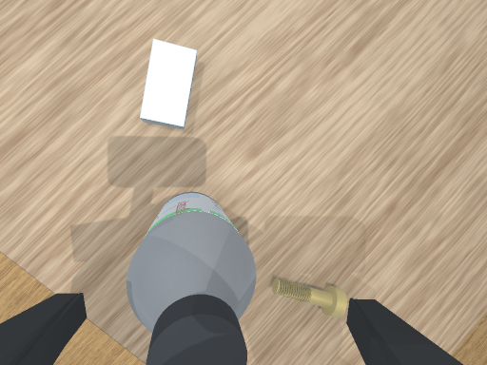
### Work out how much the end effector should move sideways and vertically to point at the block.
0.058 m to the left, then 0.089 m up

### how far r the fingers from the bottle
around 0.019 m

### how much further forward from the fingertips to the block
around 0.170 m

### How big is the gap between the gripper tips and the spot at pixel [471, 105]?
around 0.395 m

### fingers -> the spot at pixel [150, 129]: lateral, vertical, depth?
0.081 m to the left, then 0.049 m up, then 0.184 m forward

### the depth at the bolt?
around 0.287 m

